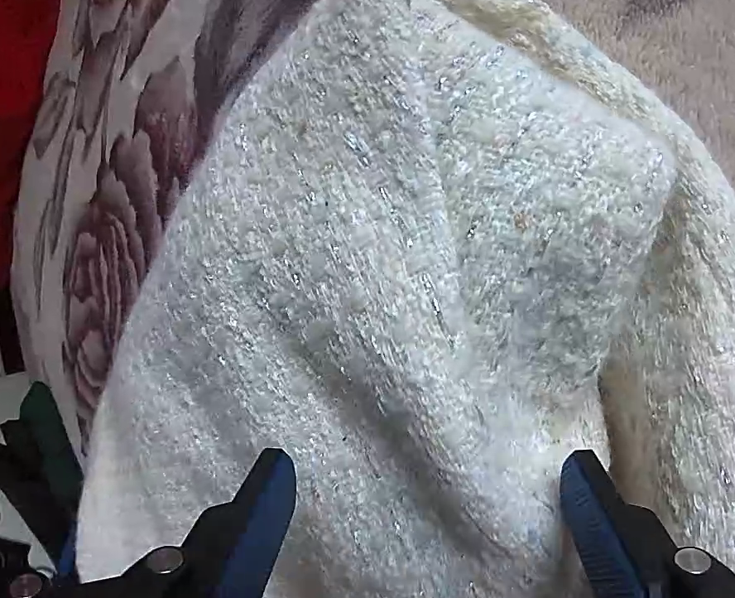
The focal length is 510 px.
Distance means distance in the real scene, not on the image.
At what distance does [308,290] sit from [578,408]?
2.89 inches

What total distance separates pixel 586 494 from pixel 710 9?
12.3 centimetres

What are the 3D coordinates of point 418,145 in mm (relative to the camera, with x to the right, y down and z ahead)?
(11, -35, 113)

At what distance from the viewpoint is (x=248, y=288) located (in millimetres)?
137

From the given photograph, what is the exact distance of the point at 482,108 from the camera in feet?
0.36

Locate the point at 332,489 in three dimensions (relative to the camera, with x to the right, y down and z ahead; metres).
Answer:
(-0.010, 0.051, 0.132)

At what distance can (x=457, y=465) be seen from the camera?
0.11 metres

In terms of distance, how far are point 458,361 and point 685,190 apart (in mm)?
67

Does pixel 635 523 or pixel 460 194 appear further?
pixel 460 194

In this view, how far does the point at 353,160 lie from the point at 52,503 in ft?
2.37

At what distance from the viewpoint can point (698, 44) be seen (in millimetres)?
97

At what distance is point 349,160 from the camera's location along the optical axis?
120 millimetres

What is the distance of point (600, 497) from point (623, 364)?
0.04 metres

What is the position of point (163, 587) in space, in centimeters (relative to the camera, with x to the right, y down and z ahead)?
(-3.4, 4.5, 6.7)

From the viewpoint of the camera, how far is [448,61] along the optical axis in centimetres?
11.0

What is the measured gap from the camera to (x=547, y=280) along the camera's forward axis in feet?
0.35

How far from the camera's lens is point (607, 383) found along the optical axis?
0.387 ft

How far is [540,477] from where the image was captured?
0.11 meters

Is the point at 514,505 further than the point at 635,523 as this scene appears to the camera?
Yes

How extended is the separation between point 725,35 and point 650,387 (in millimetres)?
92

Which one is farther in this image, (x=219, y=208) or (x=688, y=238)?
(x=219, y=208)
